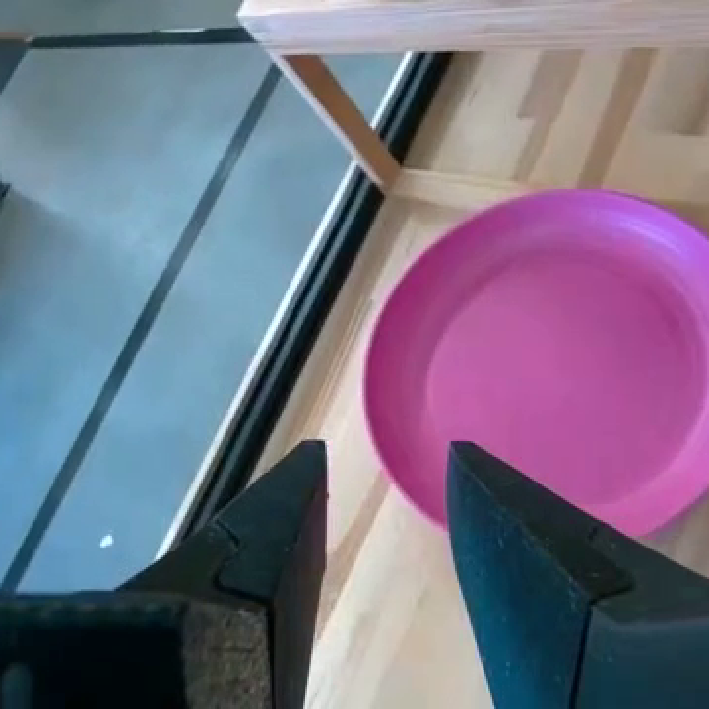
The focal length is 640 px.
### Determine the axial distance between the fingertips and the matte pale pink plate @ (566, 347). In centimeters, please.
22.4cm

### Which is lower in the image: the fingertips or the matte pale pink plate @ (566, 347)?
The fingertips

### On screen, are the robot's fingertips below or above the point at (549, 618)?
Above

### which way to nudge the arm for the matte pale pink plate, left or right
Right

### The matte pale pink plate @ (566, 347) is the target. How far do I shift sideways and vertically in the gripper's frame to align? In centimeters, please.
Right 11.1cm, then down 5.4cm

